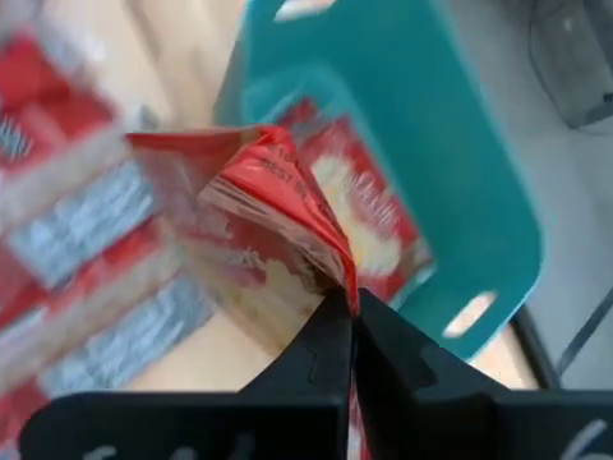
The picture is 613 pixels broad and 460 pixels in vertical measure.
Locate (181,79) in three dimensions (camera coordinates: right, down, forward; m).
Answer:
(-0.101, -0.122, 0.338)

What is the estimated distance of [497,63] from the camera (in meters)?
2.142

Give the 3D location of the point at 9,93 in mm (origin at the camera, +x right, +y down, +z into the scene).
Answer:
(-183, -84, 256)

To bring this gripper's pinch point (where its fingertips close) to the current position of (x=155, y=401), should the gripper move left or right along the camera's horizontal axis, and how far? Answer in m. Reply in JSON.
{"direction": "left", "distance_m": 0.025}

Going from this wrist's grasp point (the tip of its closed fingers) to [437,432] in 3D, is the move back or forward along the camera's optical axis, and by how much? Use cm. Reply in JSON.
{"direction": "back", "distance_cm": 5.8}

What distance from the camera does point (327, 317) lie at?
0.280 feet

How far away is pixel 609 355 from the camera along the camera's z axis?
2150 mm

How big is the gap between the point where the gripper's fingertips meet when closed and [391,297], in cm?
26.8

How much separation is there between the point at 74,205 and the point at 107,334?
0.278 feet

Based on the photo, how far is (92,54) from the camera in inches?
12.11

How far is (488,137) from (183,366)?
300 millimetres

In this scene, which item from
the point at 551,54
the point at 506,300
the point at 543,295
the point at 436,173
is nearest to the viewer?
the point at 506,300

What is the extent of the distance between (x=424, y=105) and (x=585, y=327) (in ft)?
7.391

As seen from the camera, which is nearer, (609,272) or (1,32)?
(1,32)

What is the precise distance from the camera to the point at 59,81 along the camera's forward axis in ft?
0.903

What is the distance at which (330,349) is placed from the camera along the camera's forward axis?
70 mm

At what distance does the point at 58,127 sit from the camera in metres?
0.274

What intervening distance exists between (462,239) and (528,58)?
7.919ft

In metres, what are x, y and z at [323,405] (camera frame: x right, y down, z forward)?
(0.001, 0.015, 0.034)

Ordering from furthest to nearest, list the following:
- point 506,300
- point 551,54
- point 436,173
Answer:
point 551,54 → point 436,173 → point 506,300

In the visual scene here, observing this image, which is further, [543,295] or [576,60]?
[576,60]

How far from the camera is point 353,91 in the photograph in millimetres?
411

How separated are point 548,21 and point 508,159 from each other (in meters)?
2.725

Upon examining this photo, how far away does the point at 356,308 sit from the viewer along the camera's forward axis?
0.294ft

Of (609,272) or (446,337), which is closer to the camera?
(446,337)

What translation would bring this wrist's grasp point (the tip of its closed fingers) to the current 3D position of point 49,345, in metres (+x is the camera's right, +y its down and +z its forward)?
(-0.162, 0.048, 0.132)

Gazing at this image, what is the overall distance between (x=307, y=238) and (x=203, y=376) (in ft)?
0.787
